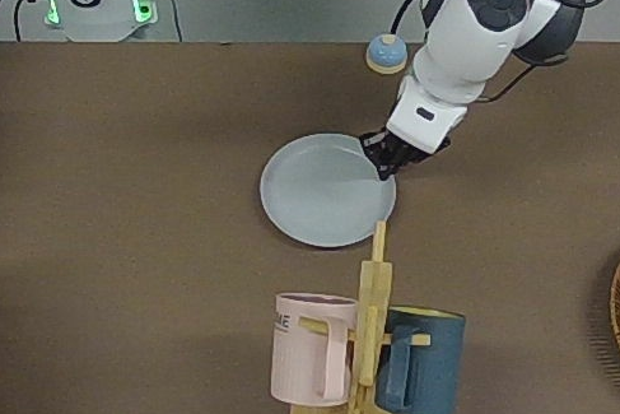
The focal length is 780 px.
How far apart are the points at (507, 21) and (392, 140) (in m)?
0.25
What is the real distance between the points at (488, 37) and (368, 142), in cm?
24.9
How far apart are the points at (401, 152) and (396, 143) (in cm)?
2.0
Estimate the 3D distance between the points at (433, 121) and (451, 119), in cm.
2.2
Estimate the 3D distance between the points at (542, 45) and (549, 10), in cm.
4.0
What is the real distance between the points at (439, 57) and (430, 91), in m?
0.05
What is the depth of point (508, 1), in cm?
80.1
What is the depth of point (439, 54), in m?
0.84
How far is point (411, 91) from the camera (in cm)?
89.6
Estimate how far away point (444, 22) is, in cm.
82.4
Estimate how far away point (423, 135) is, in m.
0.88
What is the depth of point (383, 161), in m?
1.04
